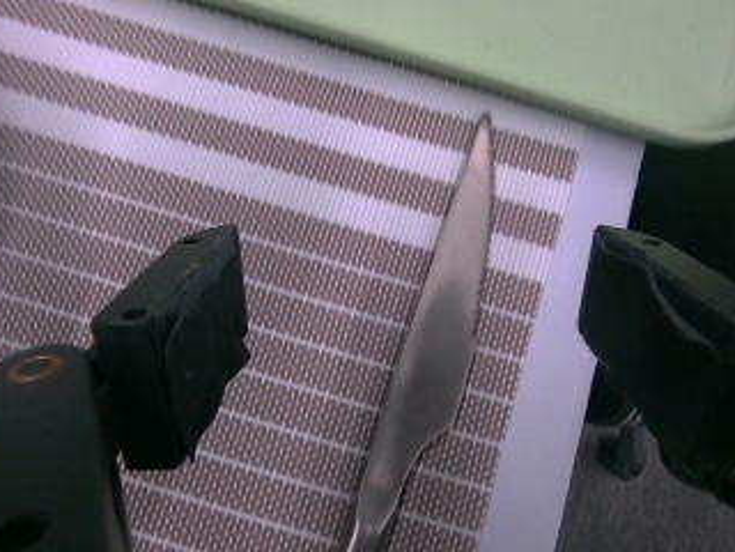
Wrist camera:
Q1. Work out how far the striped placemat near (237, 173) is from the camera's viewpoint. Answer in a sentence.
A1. It's about 159mm away.

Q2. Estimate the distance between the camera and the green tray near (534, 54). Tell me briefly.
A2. Looks like 162mm.

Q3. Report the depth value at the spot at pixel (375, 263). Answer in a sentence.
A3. I'd say 155mm.

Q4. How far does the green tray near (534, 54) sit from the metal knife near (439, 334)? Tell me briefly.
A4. approx 97mm

